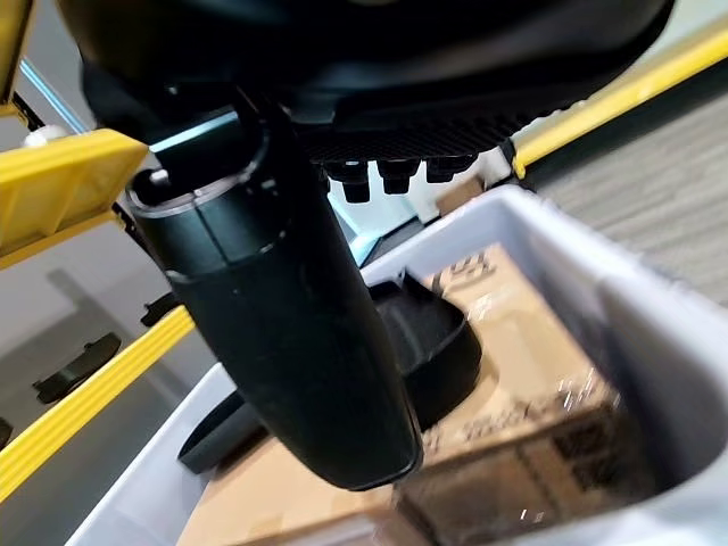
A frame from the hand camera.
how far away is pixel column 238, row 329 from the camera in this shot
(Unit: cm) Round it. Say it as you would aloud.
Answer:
six centimetres
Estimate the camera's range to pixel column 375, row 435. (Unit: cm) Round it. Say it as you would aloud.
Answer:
seven centimetres
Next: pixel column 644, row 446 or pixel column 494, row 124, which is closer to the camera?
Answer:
pixel column 494, row 124
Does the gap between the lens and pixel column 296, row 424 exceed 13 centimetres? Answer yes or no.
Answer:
no
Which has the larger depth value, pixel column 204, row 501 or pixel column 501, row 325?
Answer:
pixel column 204, row 501
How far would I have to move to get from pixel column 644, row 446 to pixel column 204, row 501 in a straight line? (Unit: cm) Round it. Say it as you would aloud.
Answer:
forty-one centimetres
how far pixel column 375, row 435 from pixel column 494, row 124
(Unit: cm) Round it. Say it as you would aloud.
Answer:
six centimetres
